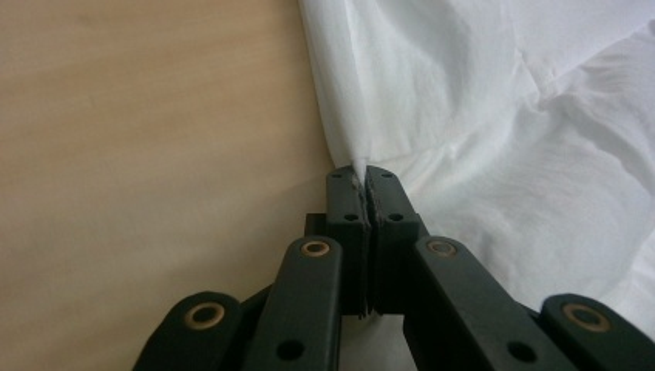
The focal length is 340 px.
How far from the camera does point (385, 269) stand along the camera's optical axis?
0.259 ft

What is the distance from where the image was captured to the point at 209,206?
11.2cm

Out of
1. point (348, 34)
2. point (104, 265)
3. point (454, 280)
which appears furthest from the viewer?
point (348, 34)

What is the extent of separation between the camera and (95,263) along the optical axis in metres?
0.102

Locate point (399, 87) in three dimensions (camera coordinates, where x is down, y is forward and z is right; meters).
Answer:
(-0.037, 0.126, 0.028)

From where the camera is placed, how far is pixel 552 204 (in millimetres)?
111

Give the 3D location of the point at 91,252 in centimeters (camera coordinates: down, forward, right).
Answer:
(2.1, 10.3, -7.3)

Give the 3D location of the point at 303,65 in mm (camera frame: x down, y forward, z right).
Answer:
(-49, 137, -9)

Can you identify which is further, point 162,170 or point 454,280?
point 162,170

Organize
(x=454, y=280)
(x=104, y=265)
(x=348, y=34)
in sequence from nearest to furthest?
(x=454, y=280) → (x=104, y=265) → (x=348, y=34)

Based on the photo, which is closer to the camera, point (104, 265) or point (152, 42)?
point (104, 265)

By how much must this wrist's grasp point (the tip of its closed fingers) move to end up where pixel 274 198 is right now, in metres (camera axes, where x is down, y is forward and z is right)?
(-0.002, 0.003, -0.029)

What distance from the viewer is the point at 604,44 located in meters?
0.167

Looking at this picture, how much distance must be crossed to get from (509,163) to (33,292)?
0.527ft

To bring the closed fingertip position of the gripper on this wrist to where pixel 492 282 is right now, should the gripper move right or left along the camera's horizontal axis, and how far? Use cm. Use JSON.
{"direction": "right", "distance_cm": 2.0}

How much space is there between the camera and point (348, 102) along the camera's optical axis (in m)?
0.113

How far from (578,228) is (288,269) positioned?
9.9 cm

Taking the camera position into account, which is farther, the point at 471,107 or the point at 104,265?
the point at 471,107

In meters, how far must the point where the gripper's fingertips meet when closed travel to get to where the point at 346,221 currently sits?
0.036

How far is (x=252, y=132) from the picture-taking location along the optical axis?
0.125 m

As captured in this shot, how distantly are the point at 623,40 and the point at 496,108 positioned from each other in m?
0.102

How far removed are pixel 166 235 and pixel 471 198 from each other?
101 mm

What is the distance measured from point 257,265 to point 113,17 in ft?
0.394

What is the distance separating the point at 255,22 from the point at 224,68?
28 mm

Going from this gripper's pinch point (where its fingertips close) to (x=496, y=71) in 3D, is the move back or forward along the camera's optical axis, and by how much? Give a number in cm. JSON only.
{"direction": "forward", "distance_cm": 2.7}

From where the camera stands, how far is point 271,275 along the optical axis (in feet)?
0.347

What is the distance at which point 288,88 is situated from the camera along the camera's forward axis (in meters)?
0.134
